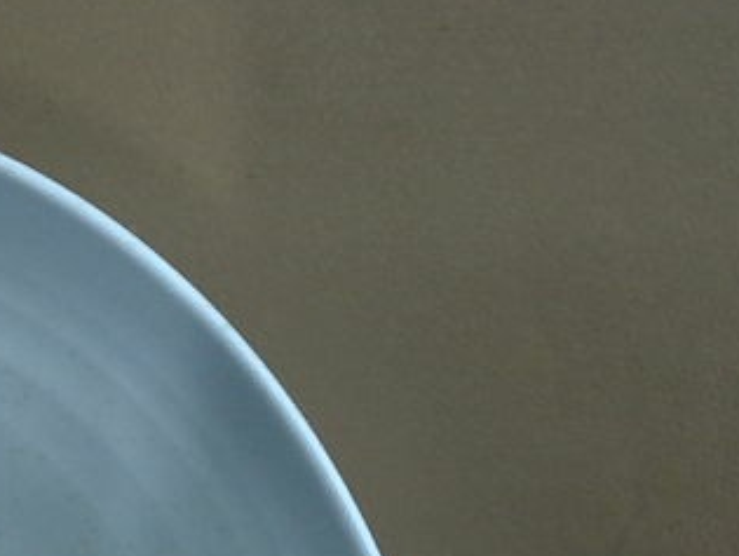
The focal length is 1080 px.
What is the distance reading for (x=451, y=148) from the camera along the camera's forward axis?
179 millimetres

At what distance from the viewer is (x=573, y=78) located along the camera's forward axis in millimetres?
179

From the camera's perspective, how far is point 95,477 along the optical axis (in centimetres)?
17.0

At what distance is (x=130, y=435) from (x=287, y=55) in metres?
0.068

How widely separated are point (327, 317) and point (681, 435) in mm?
57

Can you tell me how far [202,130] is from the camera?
0.181m

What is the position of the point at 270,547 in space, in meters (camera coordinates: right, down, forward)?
(-0.015, 0.040, 0.160)

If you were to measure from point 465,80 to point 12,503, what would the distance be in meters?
0.101

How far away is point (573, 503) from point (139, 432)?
0.068 meters

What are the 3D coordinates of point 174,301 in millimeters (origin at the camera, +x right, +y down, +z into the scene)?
(-28, 3, 156)

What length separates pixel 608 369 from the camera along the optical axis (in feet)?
0.572

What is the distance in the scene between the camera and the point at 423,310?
0.177 metres

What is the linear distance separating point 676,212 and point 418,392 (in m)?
0.049

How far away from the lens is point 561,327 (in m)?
0.175

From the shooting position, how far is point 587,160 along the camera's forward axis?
0.582 feet

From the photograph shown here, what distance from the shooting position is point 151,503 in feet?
0.549

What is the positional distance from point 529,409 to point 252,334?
46 millimetres

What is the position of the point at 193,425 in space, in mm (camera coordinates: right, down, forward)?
(-26, 22, 162)
